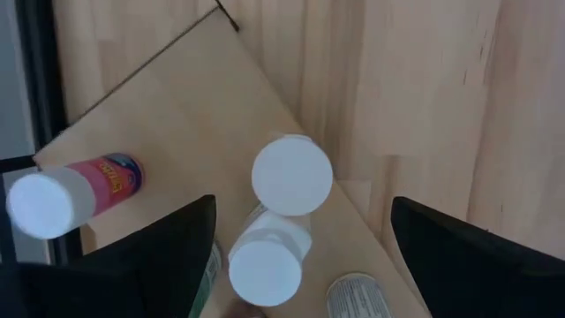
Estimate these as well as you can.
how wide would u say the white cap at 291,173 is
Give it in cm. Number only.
4.4

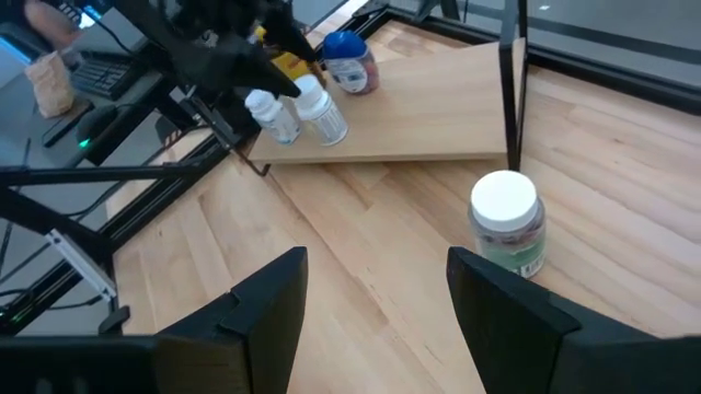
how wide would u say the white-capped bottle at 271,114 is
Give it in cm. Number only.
4.4

